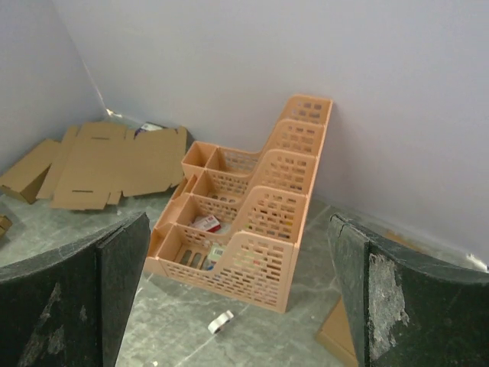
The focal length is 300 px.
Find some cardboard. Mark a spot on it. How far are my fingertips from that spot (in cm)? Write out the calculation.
Where the fingertips would meet: at (243, 215), depth ~ 14.9 cm
Cardboard: at (21, 183), depth ~ 75.0 cm
Ahead = object depth - fingertip depth = 75.0 - 14.9 = 60.1 cm
Right of the fingertips ~ -57.6 cm
Down from the fingertips ~ -1.2 cm
Distance = sqrt(ahead**2 + right**2 + down**2) = sqrt(60.1**2 + (-57.6)**2 + (-1.2)**2) = 83.3 cm
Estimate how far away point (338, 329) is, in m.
0.506
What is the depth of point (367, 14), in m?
0.440
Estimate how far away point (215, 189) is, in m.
0.758
